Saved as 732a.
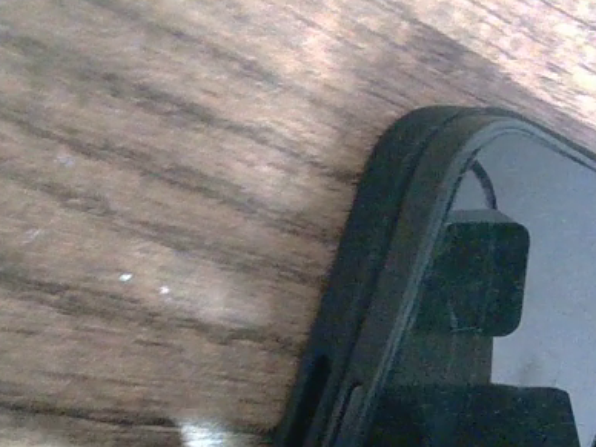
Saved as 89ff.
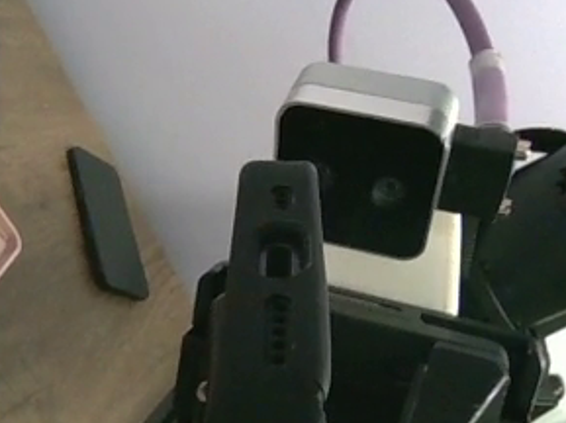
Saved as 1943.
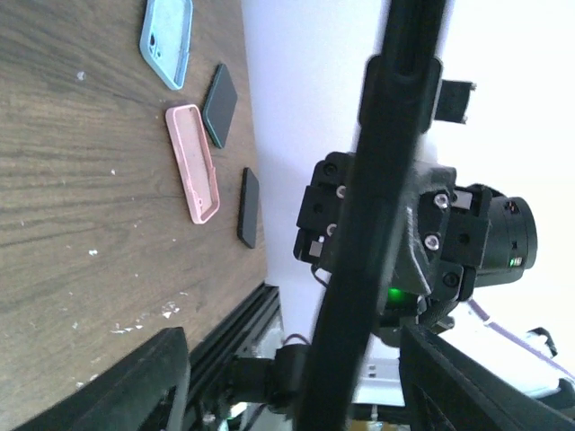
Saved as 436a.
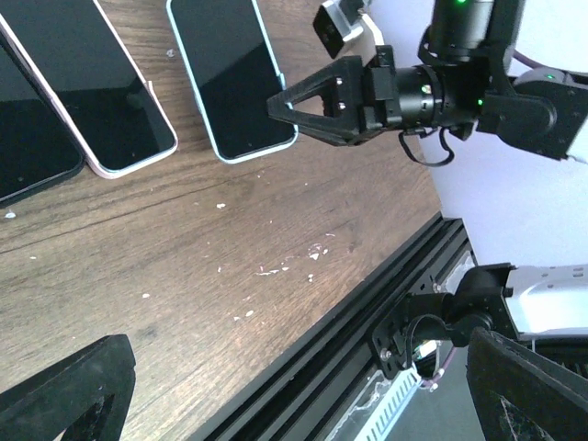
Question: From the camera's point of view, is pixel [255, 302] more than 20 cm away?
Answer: yes

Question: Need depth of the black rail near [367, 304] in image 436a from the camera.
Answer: 47.0 cm

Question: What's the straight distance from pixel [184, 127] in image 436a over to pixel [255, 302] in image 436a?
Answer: 17.8 cm

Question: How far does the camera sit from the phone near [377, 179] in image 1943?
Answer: 7.0 cm

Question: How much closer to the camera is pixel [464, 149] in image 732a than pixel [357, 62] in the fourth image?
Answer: 21.8 cm

